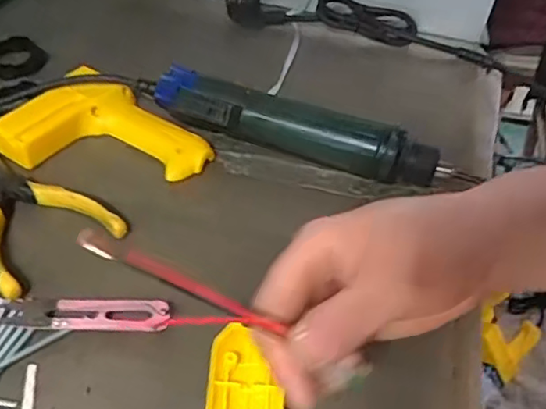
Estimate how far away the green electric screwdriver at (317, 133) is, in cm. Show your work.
Opposite edges: (154, 88), (481, 181)
Physical span across the view: about 26.2 cm
Apparent span = sqrt((481 - 154)^2 + (181 - 88)^2) = 340 px
Focal length: about 590 px
Distance from the camera = focal length * physical span / apparent span = 590 * 26.2 / 340 = 45.5 cm
